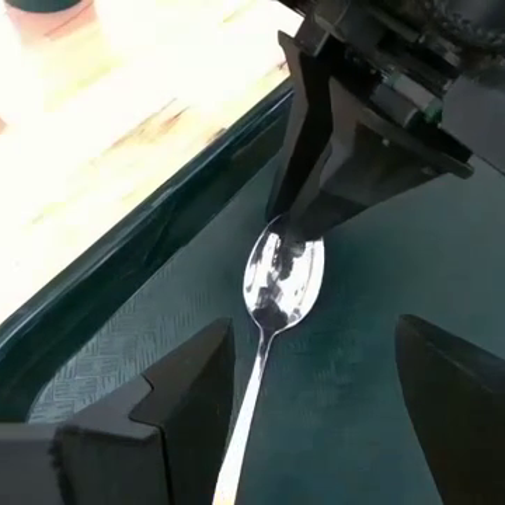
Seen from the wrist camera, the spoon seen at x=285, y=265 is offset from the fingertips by 0.2 inches to the left.
